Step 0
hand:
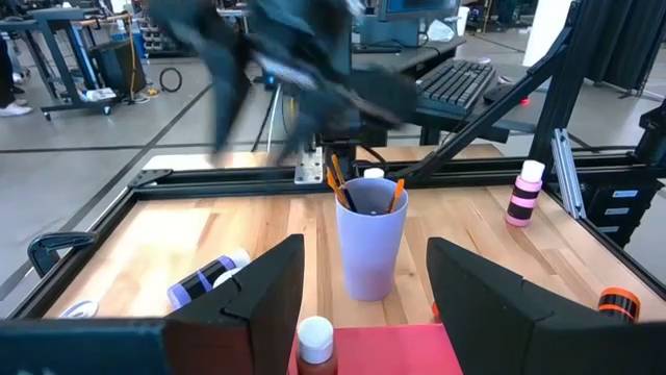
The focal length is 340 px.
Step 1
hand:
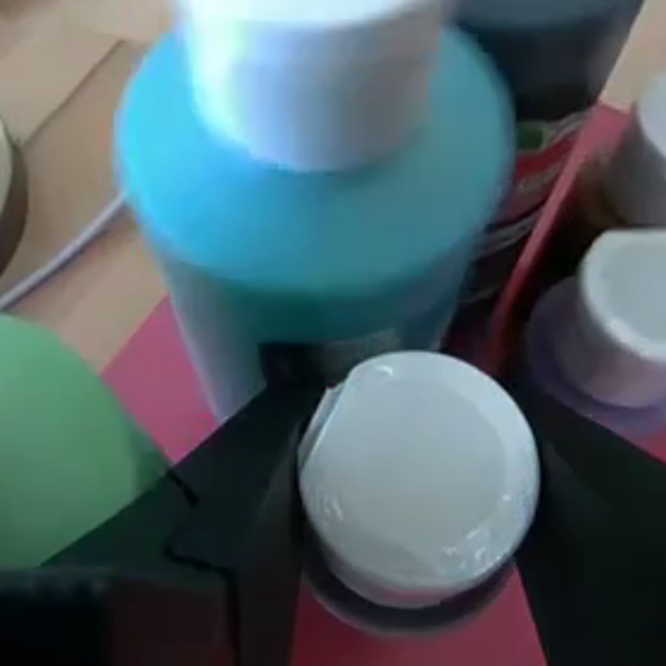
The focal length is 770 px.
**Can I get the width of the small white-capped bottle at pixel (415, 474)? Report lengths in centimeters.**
3

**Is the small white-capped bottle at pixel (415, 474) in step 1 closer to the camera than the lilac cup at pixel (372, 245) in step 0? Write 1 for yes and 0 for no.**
1

